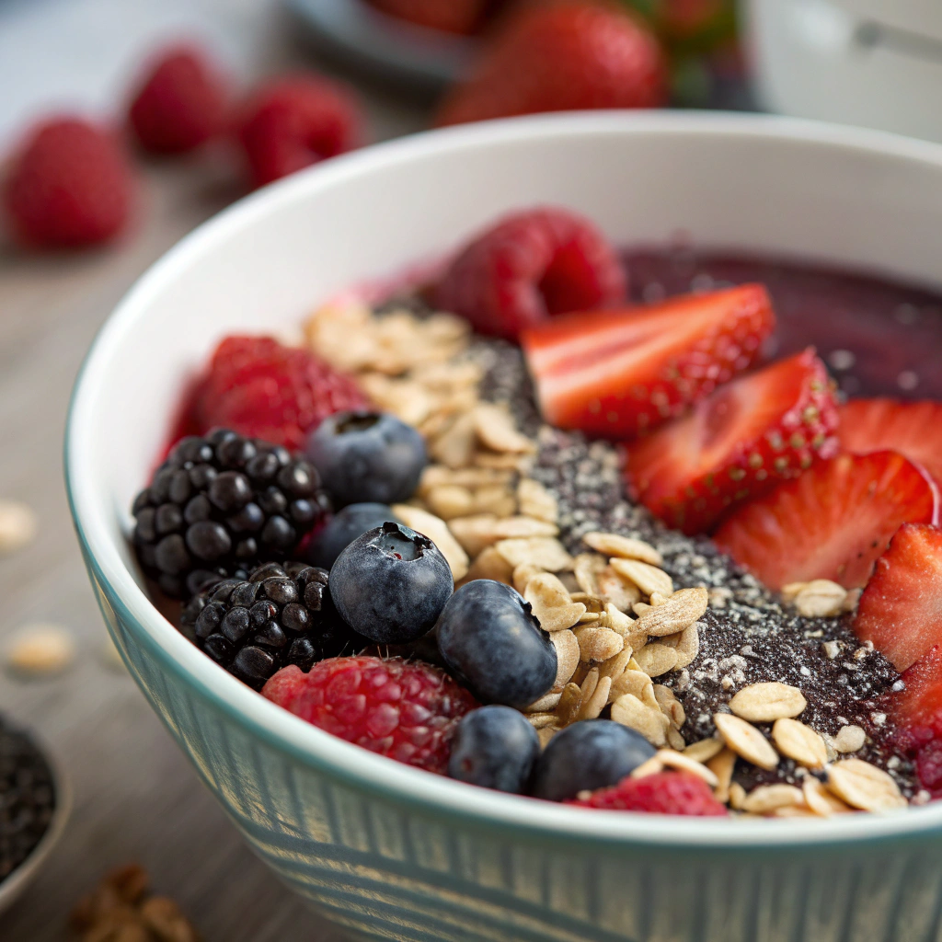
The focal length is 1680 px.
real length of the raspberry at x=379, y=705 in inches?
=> 0.8 inches
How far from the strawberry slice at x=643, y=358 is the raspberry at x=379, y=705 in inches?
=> 3.2 inches
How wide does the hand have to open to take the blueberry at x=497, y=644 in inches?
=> 0.6 inches
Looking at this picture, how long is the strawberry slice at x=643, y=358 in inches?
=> 1.4 inches
